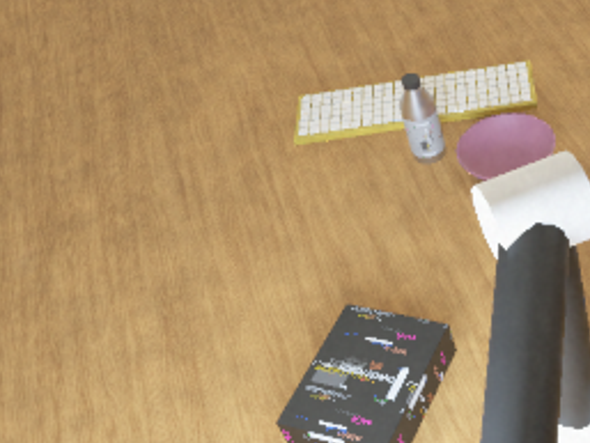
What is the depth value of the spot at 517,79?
about 5.7 ft

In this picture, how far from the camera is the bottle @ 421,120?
about 5.2 ft

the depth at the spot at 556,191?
about 2.6 ft

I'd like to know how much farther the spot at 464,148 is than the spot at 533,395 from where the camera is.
about 3.0 ft

